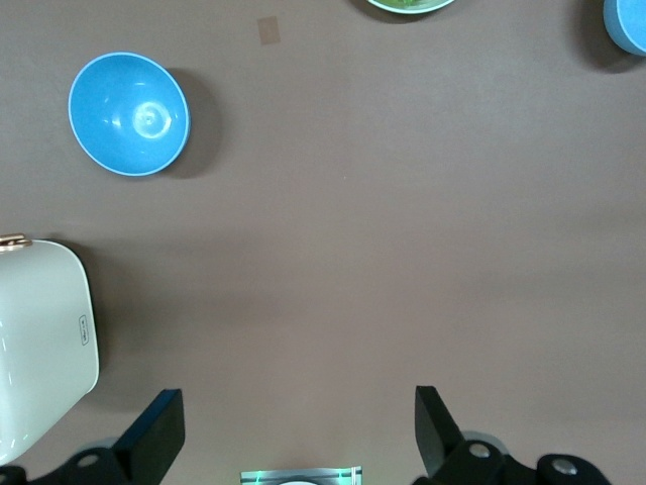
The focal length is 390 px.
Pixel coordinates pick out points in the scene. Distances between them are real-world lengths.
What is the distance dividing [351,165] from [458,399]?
39.1cm

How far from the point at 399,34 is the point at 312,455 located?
0.61 meters

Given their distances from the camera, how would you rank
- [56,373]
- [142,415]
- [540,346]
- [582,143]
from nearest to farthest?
[142,415] → [56,373] → [582,143] → [540,346]

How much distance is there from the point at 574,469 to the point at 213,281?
1.644 feet

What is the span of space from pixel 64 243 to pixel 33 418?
0.22m

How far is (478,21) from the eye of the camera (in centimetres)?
47.7

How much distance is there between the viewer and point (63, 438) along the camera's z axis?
0.59 metres

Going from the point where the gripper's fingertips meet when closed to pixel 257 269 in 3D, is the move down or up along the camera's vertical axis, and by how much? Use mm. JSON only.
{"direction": "up", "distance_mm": 31}

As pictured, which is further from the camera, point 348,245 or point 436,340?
point 436,340

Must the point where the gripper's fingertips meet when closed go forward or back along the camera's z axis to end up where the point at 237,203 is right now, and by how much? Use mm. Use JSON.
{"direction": "forward", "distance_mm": 356}

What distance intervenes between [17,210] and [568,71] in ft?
2.43

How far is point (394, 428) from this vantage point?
23.91 inches

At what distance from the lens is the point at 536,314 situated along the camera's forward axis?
56.9 centimetres

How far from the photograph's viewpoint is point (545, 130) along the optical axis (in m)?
0.51

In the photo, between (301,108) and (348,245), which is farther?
(348,245)

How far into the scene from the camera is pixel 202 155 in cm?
50.5

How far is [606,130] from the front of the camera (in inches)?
20.13

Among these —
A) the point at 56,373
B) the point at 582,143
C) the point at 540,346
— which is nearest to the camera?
the point at 56,373

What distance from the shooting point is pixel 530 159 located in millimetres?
517

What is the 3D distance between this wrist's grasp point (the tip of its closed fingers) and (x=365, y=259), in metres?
0.39

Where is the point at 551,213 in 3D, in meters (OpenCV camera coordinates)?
(0.310, -0.046, 0.535)

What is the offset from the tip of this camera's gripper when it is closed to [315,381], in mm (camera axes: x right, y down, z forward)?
(-6, 139, 420)

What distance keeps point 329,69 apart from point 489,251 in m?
0.32

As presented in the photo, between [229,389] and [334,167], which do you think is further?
[229,389]

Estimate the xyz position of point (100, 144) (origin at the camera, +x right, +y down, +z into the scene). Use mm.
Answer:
(-270, -122, 464)

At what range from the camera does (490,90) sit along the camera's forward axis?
0.50m

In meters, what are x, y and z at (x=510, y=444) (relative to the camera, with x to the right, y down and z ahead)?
(0.294, 0.315, 0.620)
